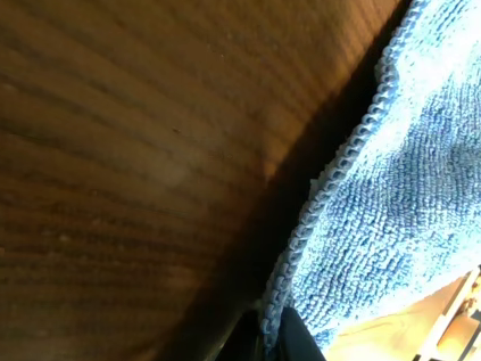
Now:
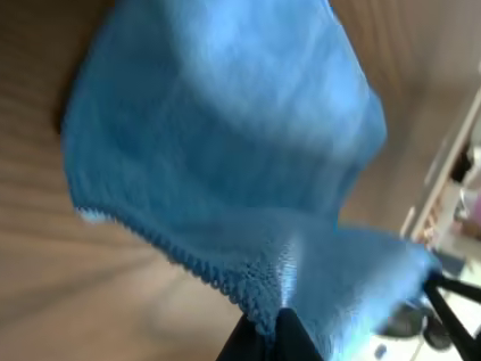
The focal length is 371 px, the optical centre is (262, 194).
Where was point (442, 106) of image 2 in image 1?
out of view
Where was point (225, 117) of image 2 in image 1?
hidden
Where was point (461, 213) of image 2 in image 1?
out of view
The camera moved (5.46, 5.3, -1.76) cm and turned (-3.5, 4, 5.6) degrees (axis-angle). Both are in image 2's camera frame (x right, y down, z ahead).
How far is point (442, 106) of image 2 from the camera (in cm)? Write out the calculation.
Match in image 1: out of view, so can't triangulate
Depth by eye: about 69.9 cm
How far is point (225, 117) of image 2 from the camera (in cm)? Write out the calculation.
Match in image 1: hidden, so can't triangulate
Depth by eye: about 19.2 cm
